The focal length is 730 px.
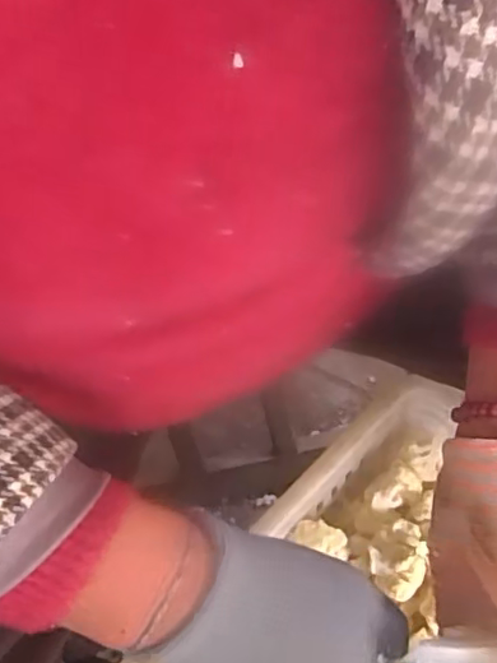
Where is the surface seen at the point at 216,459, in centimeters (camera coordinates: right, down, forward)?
(-3.5, 14.0, 78.9)

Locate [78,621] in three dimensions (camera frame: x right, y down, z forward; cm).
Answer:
(-6.6, 11.2, 27.6)

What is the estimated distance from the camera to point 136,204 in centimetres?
17.5

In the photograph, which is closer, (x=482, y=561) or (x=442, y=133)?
(x=442, y=133)

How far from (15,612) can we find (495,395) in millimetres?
213

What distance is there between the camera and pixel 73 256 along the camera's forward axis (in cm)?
18.3

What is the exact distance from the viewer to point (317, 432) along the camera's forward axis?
2.754ft

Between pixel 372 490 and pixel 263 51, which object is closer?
pixel 263 51

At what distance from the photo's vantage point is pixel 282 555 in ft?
0.96

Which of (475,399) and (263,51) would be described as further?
(475,399)

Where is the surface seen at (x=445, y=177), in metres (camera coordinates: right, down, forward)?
(0.047, -0.036, 0.177)

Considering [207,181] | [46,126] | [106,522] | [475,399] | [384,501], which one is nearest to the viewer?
[46,126]

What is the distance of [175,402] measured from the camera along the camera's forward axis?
344mm

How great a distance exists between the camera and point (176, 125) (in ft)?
0.55

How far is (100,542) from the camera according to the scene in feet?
0.89

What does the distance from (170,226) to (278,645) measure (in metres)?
0.17

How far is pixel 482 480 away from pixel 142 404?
0.15 meters

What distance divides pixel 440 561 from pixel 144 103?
9.65 inches

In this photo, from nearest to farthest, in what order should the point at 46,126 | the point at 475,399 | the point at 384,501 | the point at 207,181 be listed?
the point at 46,126 → the point at 207,181 → the point at 475,399 → the point at 384,501

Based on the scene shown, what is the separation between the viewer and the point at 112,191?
0.563 feet

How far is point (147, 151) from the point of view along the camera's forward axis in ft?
0.55

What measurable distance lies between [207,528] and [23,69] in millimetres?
194

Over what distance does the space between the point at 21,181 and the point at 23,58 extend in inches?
1.04
